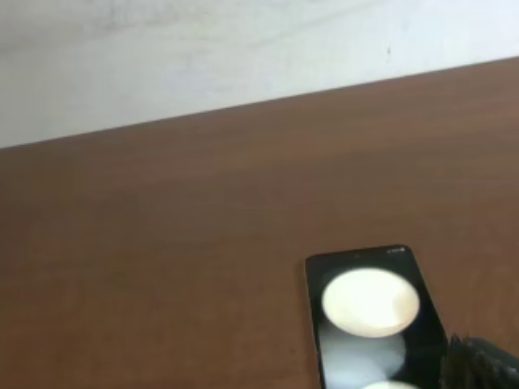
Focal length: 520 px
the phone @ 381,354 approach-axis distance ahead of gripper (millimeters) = 146
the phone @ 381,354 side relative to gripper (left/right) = right
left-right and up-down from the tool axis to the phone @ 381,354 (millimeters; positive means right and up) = [94, -144]
